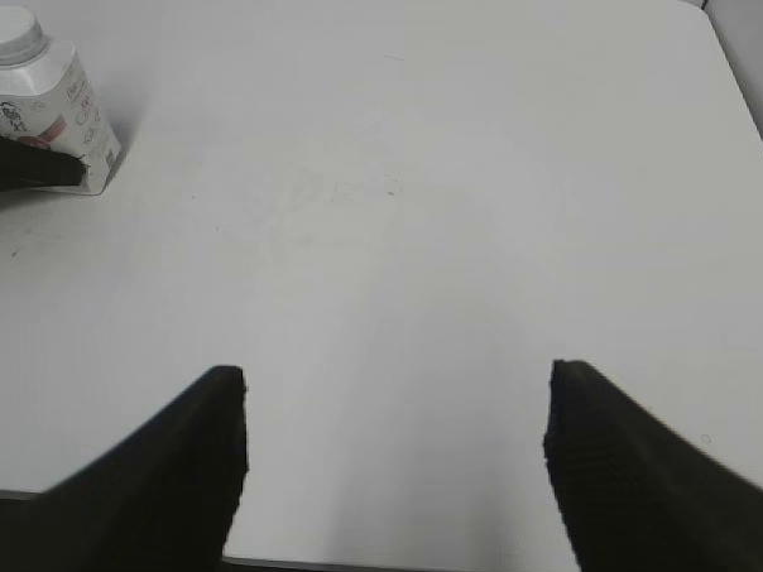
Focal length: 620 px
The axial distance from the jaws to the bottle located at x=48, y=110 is 30.3 cm.
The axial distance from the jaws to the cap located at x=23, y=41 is 29.3 cm.
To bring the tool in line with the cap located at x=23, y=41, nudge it left.
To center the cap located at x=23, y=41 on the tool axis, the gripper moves 21.3 cm to the left and 5.0 cm up.
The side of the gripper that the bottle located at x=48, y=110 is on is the left.
